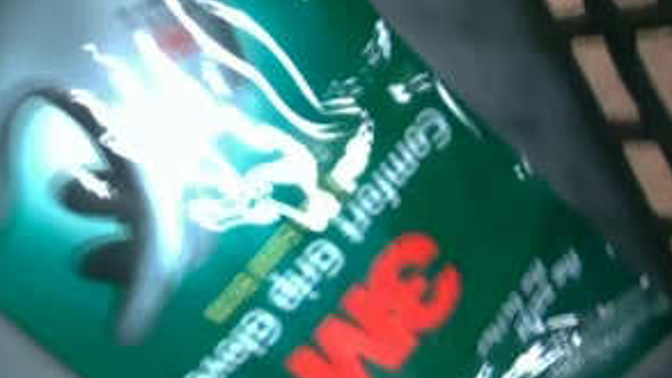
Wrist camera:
Query: please estimate depth for the spot at (x=365, y=266)
(in inches) Digits only.
Result: 9.7
Query: Could you estimate how far the spot at (x=494, y=152) is from the camera (inches)? Digits only.
Result: 10.3
Query: Where along the depth axis is the spot at (x=241, y=216), counting from the camera (inches)? Digits only.
Result: 9.0
Query: Give me the depth of the spot at (x=478, y=189). (in inches) Digits only.
Result: 10.2
Query: Would you say the spot at (x=313, y=198) lies more than 7 inches from where the camera is?
Result: yep
Query: Is it more than 4 inches from the camera to the spot at (x=358, y=248)?
Result: yep
Query: Guess how far the spot at (x=219, y=266) is from the lens. (in inches) Digits only.
Result: 9.0
